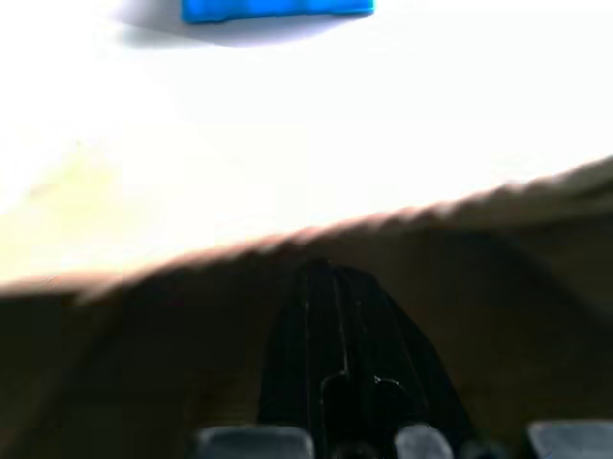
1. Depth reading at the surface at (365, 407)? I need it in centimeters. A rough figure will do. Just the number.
6
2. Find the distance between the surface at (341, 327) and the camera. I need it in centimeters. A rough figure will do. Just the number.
7
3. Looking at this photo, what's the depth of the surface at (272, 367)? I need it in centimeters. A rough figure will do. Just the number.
6
